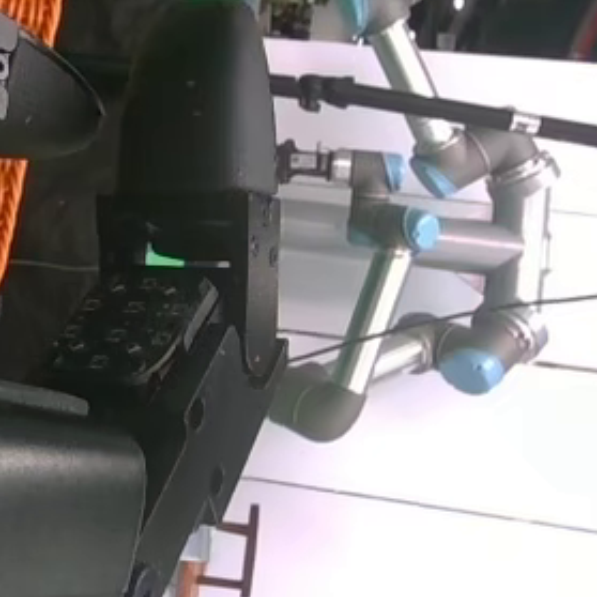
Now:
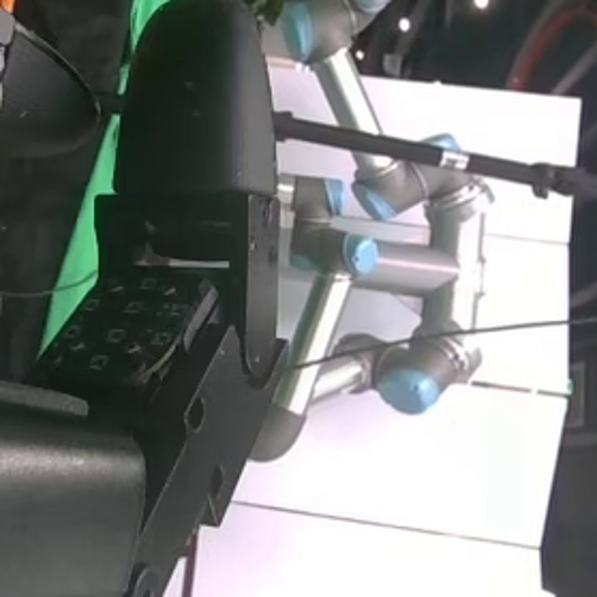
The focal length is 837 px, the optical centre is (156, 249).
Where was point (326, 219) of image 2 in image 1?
[385, 194]
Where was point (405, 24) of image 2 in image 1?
[459, 2]
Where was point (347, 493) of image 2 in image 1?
[408, 475]
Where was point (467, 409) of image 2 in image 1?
[533, 390]
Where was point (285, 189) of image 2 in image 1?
[340, 167]
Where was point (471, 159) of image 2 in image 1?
[543, 122]
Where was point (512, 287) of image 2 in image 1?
[580, 264]
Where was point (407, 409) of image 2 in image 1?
[470, 390]
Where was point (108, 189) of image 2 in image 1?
hidden
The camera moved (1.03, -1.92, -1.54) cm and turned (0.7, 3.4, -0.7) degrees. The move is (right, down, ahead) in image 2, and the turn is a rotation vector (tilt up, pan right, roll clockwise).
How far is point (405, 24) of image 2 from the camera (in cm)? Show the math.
Match in image 1: (459, 2)
Lens distortion: small
Without the rotation = (459, 2) rotated by (-0.7, -3.4, 0.7) degrees = (406, 21)
Shift in y = 21 - 24 = -3 px, too small to triangulate
Depth by eye ~ 520.2 cm
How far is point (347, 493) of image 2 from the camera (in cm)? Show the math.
Match in image 1: (408, 475)
Lens distortion: small
Without the rotation = (408, 475) rotated by (-0.7, -3.4, 0.7) degrees = (353, 485)
Shift in y = 485 - 493 = -8 px, too small to triangulate
Depth by eye ~ 186.2 cm
